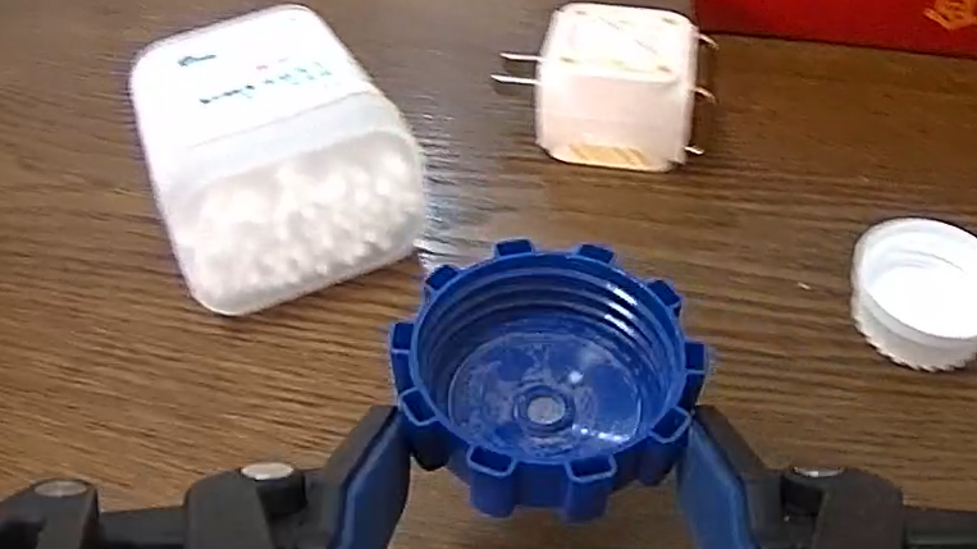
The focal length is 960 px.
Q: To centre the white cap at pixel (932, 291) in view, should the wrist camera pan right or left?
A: Right.
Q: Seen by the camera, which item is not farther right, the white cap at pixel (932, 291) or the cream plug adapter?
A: The cream plug adapter.
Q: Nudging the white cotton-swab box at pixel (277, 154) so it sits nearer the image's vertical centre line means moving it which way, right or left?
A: Right.
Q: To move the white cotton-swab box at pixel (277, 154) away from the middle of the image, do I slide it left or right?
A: Left.
